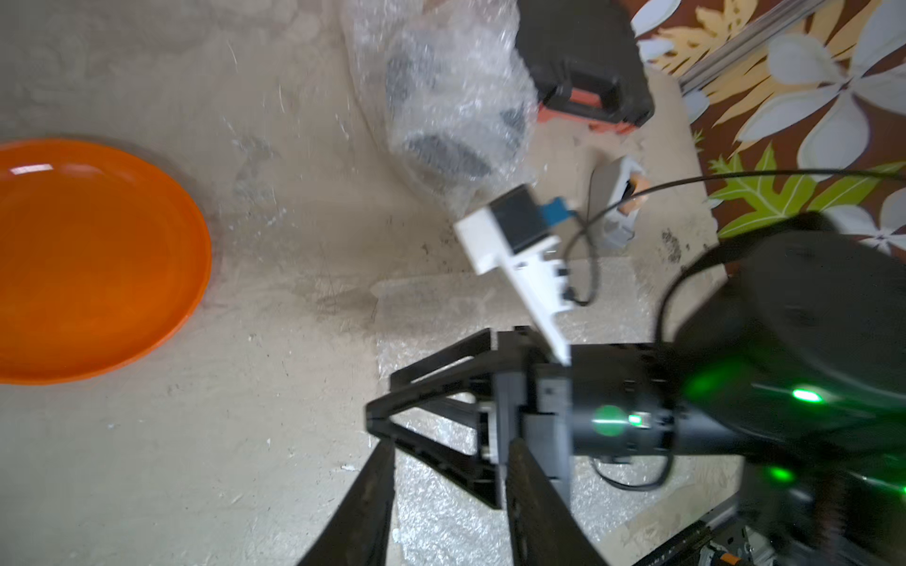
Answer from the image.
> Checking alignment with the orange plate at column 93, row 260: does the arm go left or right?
left
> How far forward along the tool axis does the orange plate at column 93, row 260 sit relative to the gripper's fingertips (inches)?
5.4 inches
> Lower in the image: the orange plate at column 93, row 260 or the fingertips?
the fingertips
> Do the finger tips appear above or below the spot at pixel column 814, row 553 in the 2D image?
above
